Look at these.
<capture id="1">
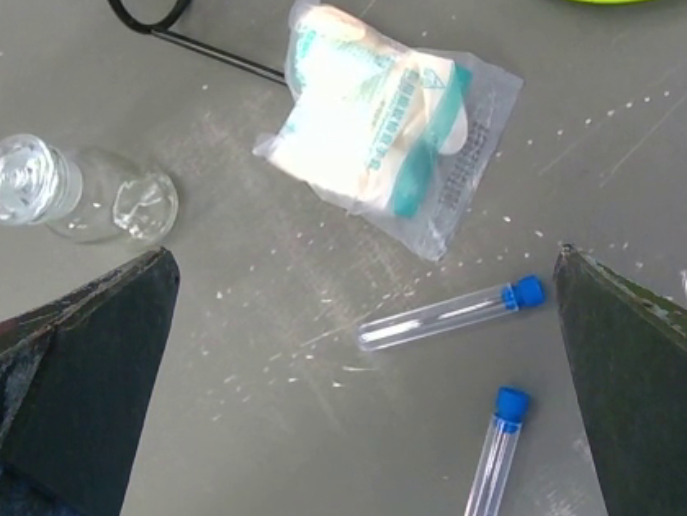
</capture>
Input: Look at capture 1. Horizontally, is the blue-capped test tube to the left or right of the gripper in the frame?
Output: right
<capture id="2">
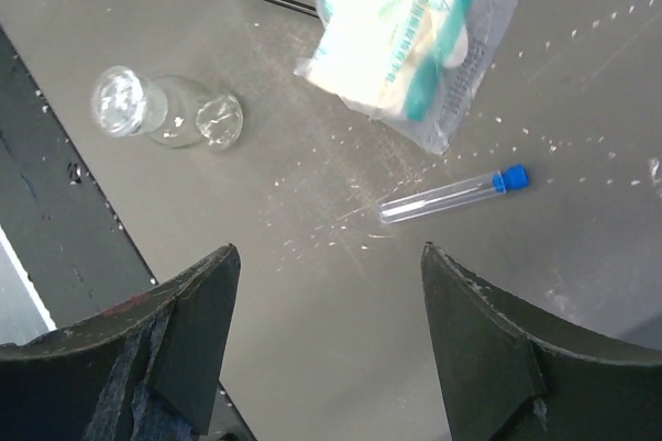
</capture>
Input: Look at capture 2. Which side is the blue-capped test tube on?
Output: right
